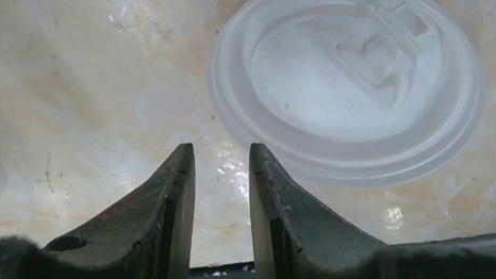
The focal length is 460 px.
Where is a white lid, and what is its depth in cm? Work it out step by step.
Location: (348, 78)
Endpoints: (219, 35), (477, 121)
Size in the image = √((477 - 219)² + (121 - 35)²) = 272 px
Physical size ≈ 10.6 cm
Distance = focal length × physical size / size in the image = 460 × 10.6 / 272 = 17.9 cm
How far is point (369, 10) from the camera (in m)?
0.159
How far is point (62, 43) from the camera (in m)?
0.189
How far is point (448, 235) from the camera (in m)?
0.223
